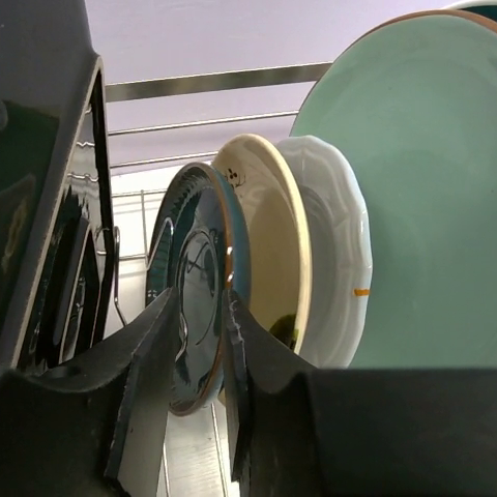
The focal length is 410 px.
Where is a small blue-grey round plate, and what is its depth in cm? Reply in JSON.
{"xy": [201, 254], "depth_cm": 21.1}
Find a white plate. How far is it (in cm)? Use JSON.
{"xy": [334, 206], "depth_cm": 18.2}
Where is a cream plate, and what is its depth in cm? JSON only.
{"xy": [252, 165], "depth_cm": 21.2}
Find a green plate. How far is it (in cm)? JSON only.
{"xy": [434, 104], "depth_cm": 17.6}
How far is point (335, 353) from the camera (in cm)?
17.8
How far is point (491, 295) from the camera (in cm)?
14.7
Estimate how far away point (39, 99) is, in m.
0.101
